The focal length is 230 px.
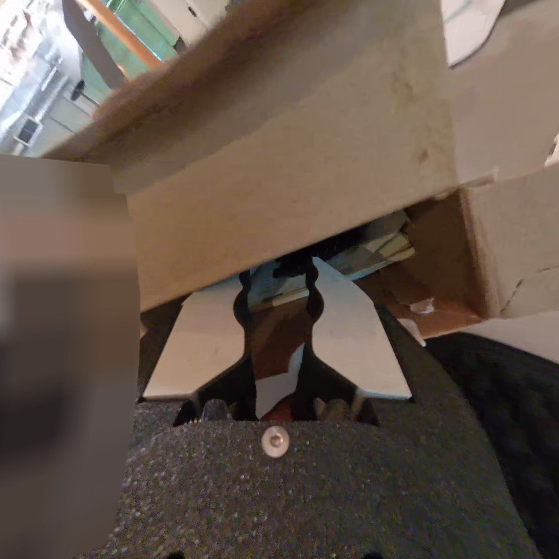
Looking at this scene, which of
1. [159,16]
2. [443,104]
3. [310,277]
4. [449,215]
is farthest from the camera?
[159,16]

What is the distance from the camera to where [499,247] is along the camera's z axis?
82mm

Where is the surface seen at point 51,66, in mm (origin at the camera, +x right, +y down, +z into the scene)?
(-4350, -4056, 4473)

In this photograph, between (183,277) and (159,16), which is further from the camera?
(159,16)

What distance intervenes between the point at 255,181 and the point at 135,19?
7.429 m

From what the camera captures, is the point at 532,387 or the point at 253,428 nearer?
the point at 253,428

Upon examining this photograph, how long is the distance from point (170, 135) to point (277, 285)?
0.133 meters

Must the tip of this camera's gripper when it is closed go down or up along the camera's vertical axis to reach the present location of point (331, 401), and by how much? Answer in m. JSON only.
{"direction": "down", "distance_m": 0.041}

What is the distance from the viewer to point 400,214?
14.7 cm

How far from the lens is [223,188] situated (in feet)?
0.265

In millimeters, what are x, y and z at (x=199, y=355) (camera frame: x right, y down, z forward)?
(-25, 24, 73)

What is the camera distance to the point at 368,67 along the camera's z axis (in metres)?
0.065

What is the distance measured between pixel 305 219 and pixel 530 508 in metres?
0.193

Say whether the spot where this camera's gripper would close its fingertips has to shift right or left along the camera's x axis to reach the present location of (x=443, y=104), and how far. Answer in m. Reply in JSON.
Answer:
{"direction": "right", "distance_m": 0.048}

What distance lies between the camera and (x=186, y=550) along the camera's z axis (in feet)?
0.122

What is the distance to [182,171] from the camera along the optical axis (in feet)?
0.259

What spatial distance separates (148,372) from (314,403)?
0.176 meters

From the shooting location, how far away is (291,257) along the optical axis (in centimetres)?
19.5

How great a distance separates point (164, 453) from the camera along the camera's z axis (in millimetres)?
48

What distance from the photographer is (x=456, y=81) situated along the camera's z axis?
287 millimetres

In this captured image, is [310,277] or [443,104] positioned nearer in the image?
[443,104]

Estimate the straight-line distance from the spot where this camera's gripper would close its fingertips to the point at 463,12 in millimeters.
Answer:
468

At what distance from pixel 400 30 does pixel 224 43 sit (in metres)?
0.046

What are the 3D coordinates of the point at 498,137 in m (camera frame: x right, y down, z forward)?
(0.213, -0.138, 0.228)

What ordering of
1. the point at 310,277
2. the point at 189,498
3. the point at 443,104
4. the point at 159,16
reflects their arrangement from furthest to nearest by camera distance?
the point at 159,16 > the point at 310,277 > the point at 443,104 > the point at 189,498

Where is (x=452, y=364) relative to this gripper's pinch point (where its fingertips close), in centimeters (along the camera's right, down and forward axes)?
(12.6, 7.1, 2.6)

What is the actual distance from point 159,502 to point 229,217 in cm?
7.6
